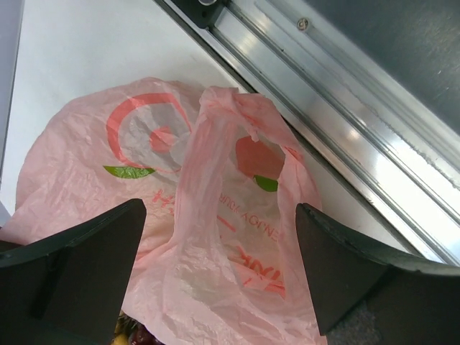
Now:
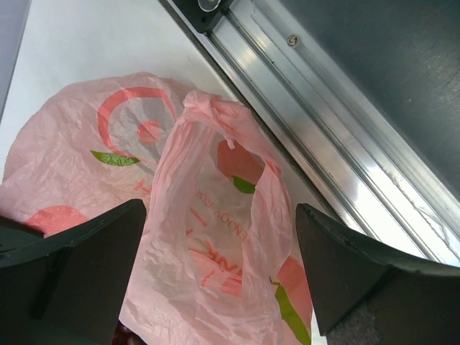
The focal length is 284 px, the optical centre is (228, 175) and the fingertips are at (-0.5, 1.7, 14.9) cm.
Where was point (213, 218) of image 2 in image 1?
[241, 222]
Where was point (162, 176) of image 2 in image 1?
[186, 179]
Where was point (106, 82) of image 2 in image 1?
[111, 92]
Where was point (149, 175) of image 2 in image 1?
[167, 184]
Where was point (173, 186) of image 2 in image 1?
[200, 188]
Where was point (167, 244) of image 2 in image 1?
[200, 249]
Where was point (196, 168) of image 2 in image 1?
[221, 167]
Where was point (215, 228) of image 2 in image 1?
[244, 232]
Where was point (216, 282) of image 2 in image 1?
[256, 283]
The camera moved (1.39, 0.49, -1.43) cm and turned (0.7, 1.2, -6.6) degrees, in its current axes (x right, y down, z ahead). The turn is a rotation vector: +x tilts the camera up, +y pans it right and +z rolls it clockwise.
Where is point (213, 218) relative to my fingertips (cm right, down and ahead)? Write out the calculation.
Match in image 1: (241, 222)
Lens distortion: small
Corrected for the turn = (241, 222) rotated by (-0.7, -1.2, 6.6) degrees = (229, 226)
Disparity in x = 229 - 213 = 16 px
Pixels from centre = 229 - 228 = 1 px
Depth = (focal length * move right - pixels from centre * move ahead) / disparity = (284 * 1.39 - 1 * (-1.43)) / 16 = (394.76 - (-1.43)) / 16 = 396.19 / 16 = 24.8 cm
Right of the camera = (x - centre x) * depth / focal length = (213 - 228) * 24.8 / 284 = -1.3 cm
Down from the camera = (y - centre y) * depth / focal length = (218 - 175) * 24.8 / 284 = 3.8 cm
Offset = (right, down, depth) - fingertips = (-1.3, 3.8, 24.8) - (-0.5, 1.7, 14.9) = (-0.8, 2.1, 9.9) cm
Would the fingertips close on that exact spot? no
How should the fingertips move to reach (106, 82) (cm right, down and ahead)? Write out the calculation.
Match in image 1: (111, 92)
Lens distortion: small
Corrected for the turn = (111, 92) rotated by (-0.7, -1.2, 6.6) degrees = (115, 82)
Disparity in x = 115 - 106 = 9 px, too small to triangulate
Estimated depth ~ 27.7 cm
Right of the camera ~ -12.0 cm
Down from the camera ~ -9.2 cm
Offset = (right, down, depth) - fingertips = (-12.0, -9.2, 27.7) - (-0.5, 1.7, 14.9) = (-11.5, -10.9, 12.8) cm
Would the fingertips close on that exact spot? no
